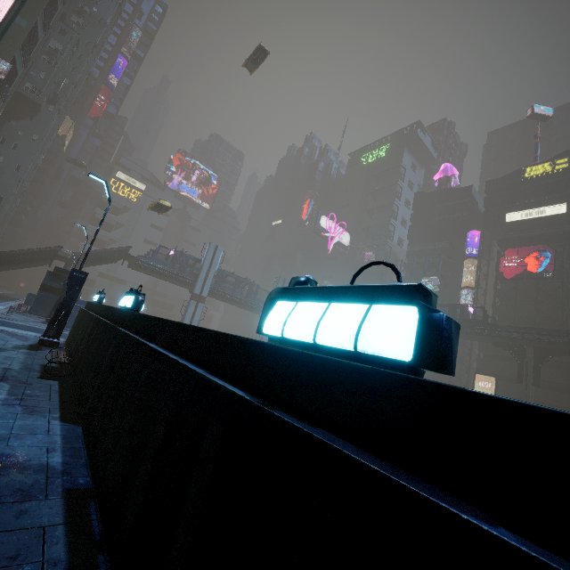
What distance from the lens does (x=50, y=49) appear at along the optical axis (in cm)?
4672

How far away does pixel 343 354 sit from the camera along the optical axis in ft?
4.95

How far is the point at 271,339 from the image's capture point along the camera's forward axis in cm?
201

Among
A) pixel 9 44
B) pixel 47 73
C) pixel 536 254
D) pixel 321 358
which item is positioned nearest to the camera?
pixel 321 358

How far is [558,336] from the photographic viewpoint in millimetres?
32000

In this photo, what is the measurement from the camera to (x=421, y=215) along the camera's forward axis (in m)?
62.6

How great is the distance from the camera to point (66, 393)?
6.10 m

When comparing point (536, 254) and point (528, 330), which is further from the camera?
point (536, 254)

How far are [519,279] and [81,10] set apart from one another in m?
88.4

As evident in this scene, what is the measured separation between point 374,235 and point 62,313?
7570 cm

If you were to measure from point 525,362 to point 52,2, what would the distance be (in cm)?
7641

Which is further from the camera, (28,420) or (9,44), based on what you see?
(9,44)

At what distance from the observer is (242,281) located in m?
47.8

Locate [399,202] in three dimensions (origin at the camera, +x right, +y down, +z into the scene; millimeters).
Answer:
(30920, -22258, 77000)

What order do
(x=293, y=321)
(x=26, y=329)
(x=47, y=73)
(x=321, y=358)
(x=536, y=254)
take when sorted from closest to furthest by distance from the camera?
(x=321, y=358), (x=293, y=321), (x=26, y=329), (x=536, y=254), (x=47, y=73)

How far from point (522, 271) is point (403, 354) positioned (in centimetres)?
5586

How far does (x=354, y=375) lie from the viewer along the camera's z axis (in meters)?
1.41

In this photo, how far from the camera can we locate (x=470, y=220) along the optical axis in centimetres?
5525

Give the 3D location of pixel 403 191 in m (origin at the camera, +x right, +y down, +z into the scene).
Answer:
(32.43, -25.82, 78.31)

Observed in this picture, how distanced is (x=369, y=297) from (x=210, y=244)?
43.5 m

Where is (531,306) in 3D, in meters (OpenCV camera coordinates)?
(37.72, 3.34, 43.66)

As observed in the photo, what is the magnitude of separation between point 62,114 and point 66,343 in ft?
213
